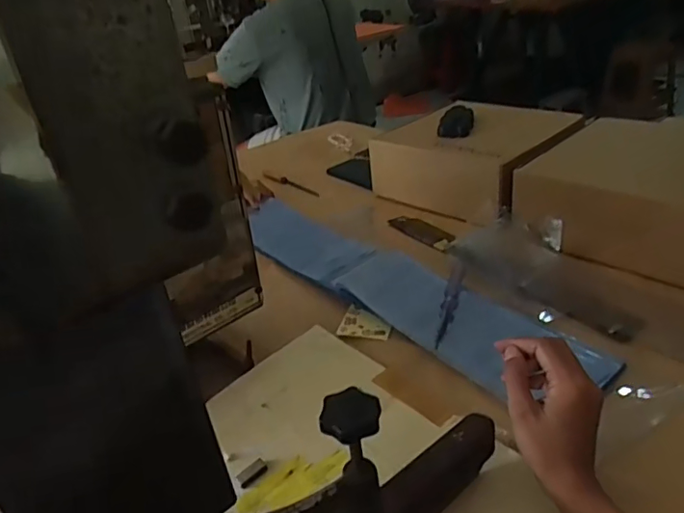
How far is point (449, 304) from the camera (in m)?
0.616
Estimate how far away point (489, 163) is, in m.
0.833
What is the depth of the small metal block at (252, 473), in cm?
47.1
